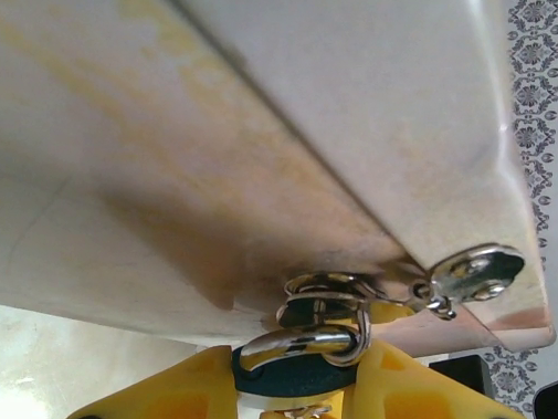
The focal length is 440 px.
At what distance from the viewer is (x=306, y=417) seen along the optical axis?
12.9 centimetres

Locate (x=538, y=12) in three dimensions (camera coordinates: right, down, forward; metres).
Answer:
(0.370, -0.280, 0.605)

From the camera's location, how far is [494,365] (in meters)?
0.63

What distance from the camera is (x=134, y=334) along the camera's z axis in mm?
177

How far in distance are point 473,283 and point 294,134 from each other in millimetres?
44

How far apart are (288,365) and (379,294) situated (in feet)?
0.07

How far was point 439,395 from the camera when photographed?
0.227 feet

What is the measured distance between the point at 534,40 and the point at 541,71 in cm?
4.7

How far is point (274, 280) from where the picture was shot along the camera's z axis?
2.95 inches

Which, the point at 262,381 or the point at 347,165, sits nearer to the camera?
the point at 347,165

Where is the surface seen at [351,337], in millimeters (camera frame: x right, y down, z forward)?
(12, 21, 71)

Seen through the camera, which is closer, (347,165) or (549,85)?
(347,165)

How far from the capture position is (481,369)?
6.99 inches

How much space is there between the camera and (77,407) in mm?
159

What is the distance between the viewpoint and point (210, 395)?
7.1 cm

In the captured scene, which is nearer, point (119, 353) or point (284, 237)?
point (284, 237)

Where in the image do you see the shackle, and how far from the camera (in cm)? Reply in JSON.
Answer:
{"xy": [308, 343], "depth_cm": 6.9}

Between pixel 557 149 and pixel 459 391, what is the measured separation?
0.64 m
